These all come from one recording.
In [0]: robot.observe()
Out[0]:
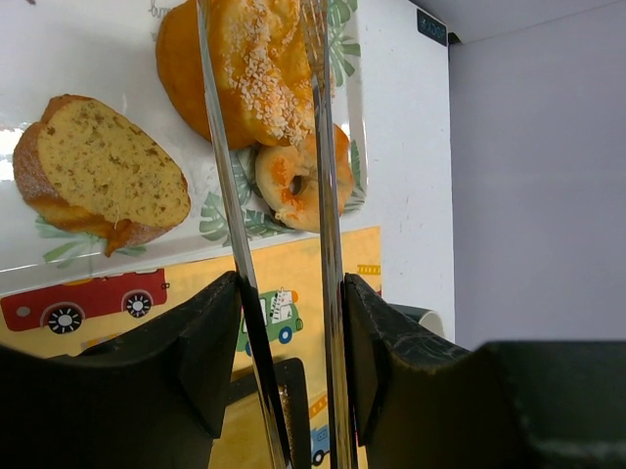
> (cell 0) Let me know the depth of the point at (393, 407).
Around 2.6 in.
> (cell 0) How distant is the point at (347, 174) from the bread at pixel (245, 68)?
Looks like 6.3 in.
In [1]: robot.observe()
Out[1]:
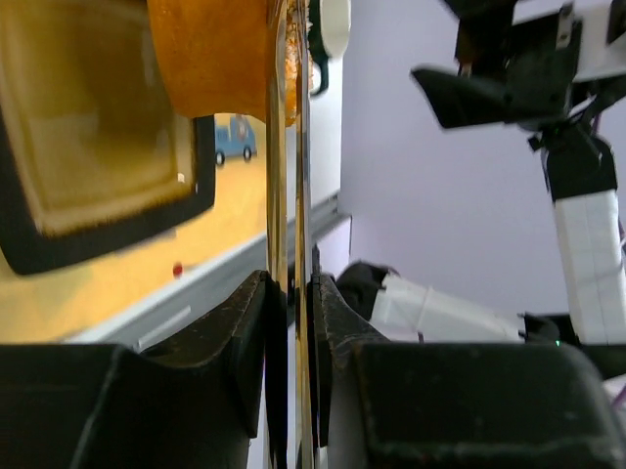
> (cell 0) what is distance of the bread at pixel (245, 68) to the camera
The depth is 9.5 in.
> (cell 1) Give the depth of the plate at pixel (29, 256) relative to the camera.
Roughly 9.0 in from the viewpoint.
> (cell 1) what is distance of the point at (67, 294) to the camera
Depth: 11.0 in.
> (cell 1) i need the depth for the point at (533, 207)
Somewhere near 28.6 in.
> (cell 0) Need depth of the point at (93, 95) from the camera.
The point at (93, 95) sits about 9.8 in away.
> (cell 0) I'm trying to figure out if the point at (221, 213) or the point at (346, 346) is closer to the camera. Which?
The point at (346, 346), it seems.
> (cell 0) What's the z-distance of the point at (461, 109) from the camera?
It's roughly 28.5 in from the lens.
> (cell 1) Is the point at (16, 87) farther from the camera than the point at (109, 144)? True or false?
False
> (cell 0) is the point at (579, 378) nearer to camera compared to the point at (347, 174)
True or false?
True
